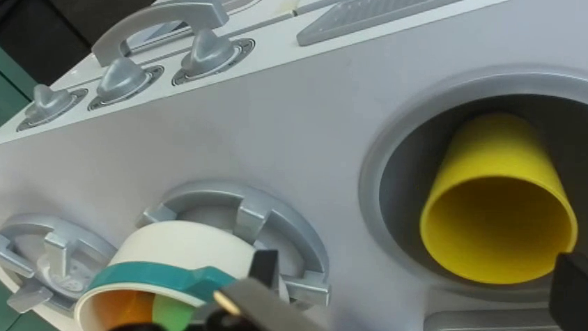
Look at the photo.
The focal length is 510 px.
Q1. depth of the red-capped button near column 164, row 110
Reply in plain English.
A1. There isn't a red-capped button in this view.

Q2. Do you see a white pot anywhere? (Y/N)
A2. Y

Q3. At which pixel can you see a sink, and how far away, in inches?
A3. column 520, row 81, 8.8 inches

